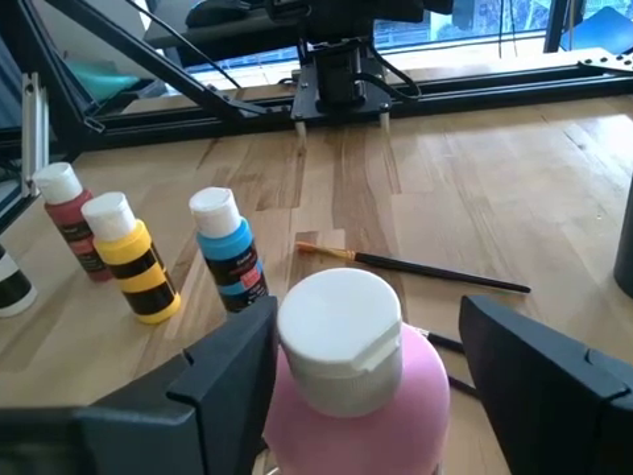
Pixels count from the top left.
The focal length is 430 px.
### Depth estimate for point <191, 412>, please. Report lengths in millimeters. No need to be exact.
56 millimeters.

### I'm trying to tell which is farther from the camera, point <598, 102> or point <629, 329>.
The more distant is point <598, 102>.

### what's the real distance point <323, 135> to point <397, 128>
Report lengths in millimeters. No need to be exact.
92 millimeters

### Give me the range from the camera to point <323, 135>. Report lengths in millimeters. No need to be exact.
That's 533 millimeters.

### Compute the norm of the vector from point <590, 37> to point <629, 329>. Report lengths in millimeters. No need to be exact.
Just about 3237 millimeters.

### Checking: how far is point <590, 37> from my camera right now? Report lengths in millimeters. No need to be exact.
About 2705 millimeters.

